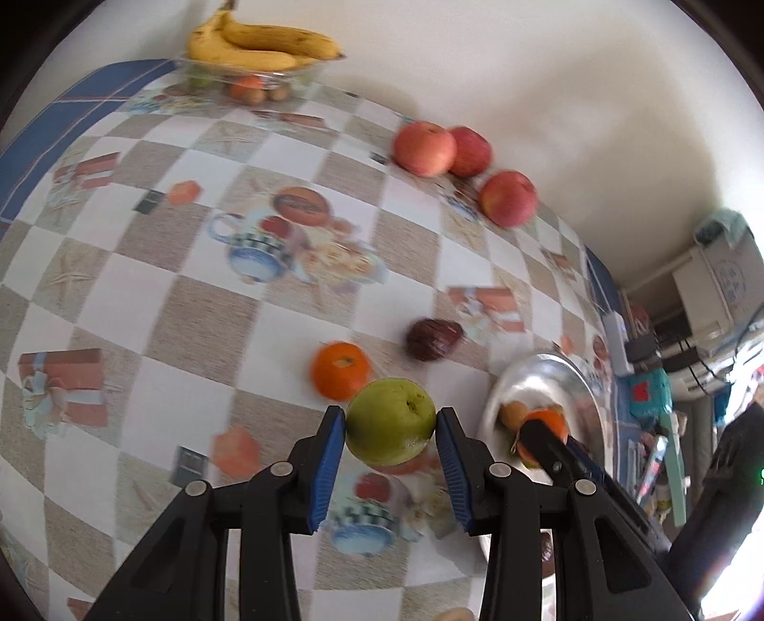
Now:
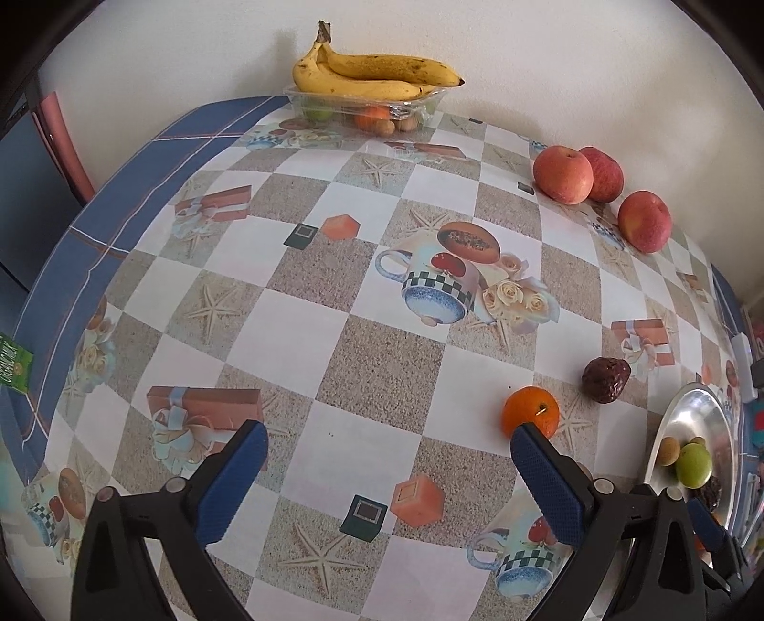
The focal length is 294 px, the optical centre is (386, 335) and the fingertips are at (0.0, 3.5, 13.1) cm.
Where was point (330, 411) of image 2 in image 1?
[156, 366]
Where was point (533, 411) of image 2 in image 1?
[338, 365]
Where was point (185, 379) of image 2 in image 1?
[45, 345]
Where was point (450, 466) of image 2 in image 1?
[265, 419]
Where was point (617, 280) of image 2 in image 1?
[461, 248]
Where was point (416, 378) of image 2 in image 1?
[232, 333]
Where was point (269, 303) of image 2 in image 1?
[114, 267]
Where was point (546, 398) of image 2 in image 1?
[354, 353]
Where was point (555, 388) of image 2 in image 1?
[373, 345]
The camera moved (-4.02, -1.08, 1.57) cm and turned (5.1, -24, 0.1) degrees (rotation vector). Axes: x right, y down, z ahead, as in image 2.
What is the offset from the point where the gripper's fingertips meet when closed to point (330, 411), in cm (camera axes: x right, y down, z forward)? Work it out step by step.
Match in image 1: (156, 366)
Lens distortion: too large to triangulate
Depth ≈ 16.6 cm
Right of the camera ≈ -3.3 cm
Down from the camera ≈ 4.4 cm
From the fingertips = (right, down, depth) − fingertips = (-3.3, 4.4, 16.6) − (0.0, 3.5, 13.1) = (-3.3, 0.9, 3.5) cm
Between the fingers? no
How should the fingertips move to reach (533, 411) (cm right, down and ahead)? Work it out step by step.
Match in image 1: (338, 365)
Lens distortion: too large to triangulate
Depth ≈ 14.6 cm
Right of the camera ≈ 8.2 cm
Down from the camera ≈ 4.2 cm
From the fingertips = (right, down, depth) − fingertips = (8.2, 4.2, 14.6) − (0.0, 3.5, 13.1) = (8.2, 0.7, 1.5) cm
Between the fingers? no
